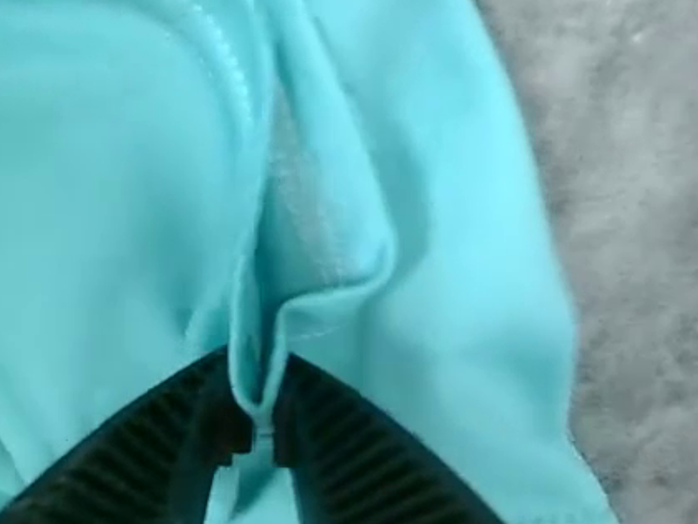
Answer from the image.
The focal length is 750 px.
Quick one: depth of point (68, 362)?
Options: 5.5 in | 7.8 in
5.5 in
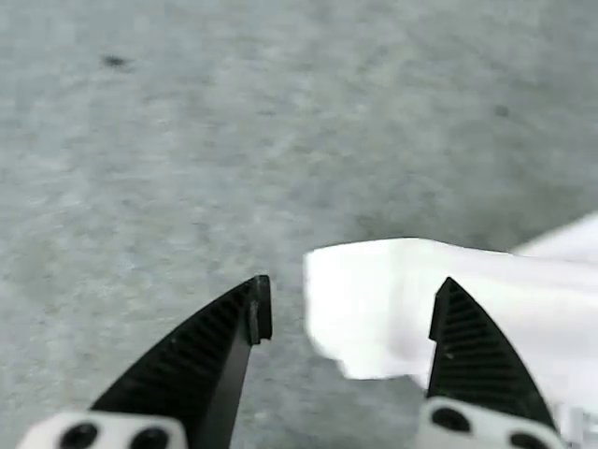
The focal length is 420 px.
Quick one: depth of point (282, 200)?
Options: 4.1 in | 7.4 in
7.4 in
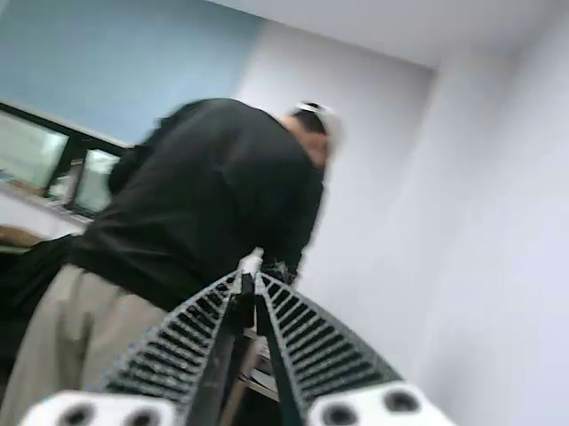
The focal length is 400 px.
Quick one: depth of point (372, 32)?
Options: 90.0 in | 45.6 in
90.0 in
